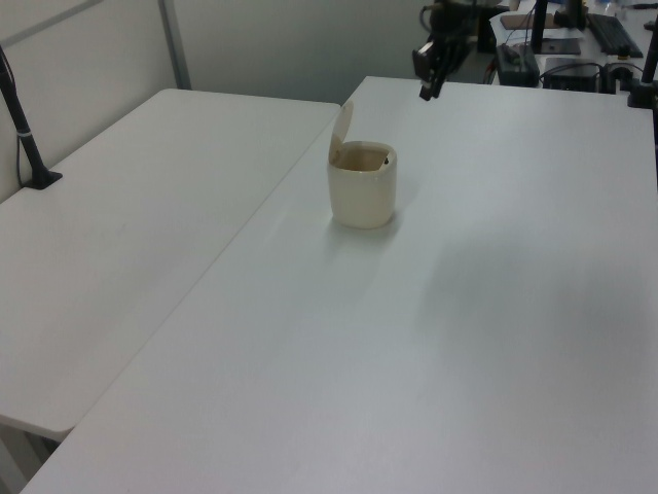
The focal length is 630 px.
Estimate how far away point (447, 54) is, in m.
1.026
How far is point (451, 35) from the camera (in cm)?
99.1
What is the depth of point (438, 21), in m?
0.989
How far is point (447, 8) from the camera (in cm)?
97.0
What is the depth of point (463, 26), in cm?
98.2
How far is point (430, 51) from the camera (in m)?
1.016
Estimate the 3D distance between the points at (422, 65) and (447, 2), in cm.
10.1
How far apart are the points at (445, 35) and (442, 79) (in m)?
0.095
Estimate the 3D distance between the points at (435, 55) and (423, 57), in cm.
3.1
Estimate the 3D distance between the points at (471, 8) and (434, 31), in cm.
6.5
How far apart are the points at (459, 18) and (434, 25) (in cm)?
4.3
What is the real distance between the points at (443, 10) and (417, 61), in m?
0.086
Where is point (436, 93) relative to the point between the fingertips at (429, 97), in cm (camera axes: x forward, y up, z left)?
-0.3, 0.6, -1.2
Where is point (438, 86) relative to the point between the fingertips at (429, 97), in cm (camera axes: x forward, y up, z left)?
-1.1, 1.5, -1.4
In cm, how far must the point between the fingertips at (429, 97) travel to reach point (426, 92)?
3.0
